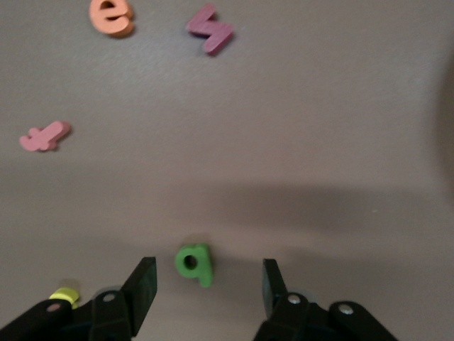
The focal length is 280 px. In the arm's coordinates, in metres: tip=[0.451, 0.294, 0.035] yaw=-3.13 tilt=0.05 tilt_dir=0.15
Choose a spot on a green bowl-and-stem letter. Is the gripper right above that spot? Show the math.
Green bowl-and-stem letter: pixel (193, 264)
Where the gripper would land: (216, 243)
Error right in the picture ≈ -0.018 m
Error up in the picture ≈ -0.017 m
Picture right, in the arm's axes = (cos(yaw), sin(yaw)) = (cos(-3.13), sin(-3.13)) = (-1.000, -0.012)
Picture up, in the arm's axes = (-sin(yaw), cos(yaw)) = (0.012, -1.000)
Move = error right × picture right + error up × picture up = -0.018 × (-1.000, -0.012) + (-0.017) × (0.012, -1.000) = (0.018, 0.017) m
Target = tip + move = (0.451, 0.294) + (0.018, 0.017) = (0.469, 0.311) m
Distance to move = √(0.018² + 0.017²) = 0.025 m
Lined up (within 0.02 m)? 0.025 ≥ 0.02, so no
